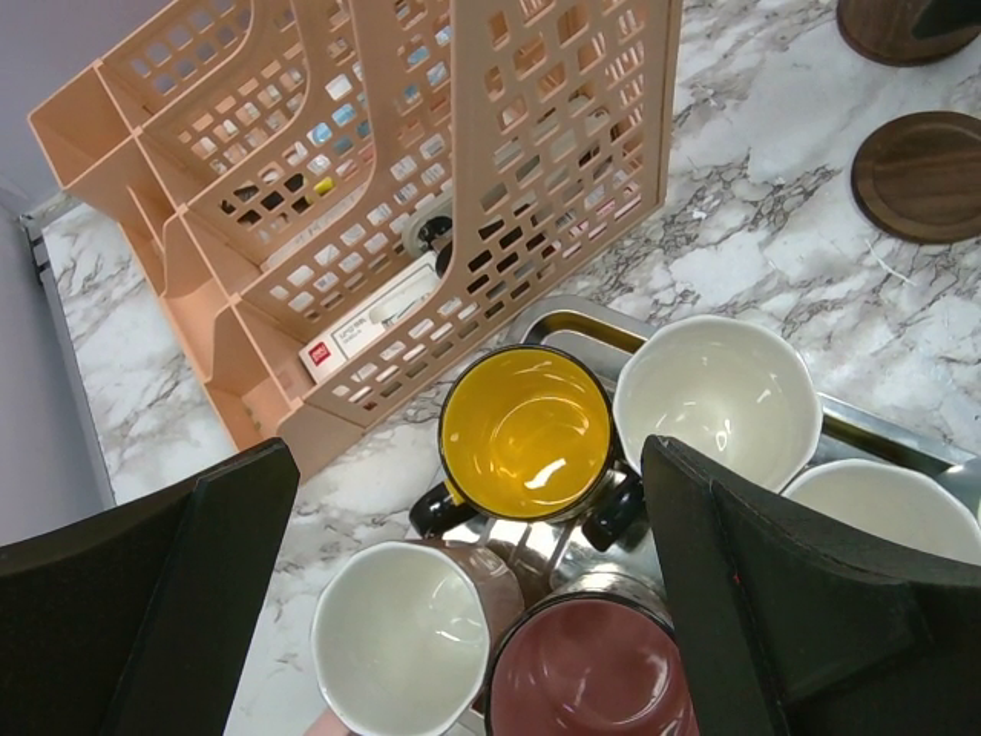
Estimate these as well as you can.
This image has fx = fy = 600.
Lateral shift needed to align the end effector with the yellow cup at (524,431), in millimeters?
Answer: right: 26 millimeters
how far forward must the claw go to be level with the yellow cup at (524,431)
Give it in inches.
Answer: ~5.3 inches
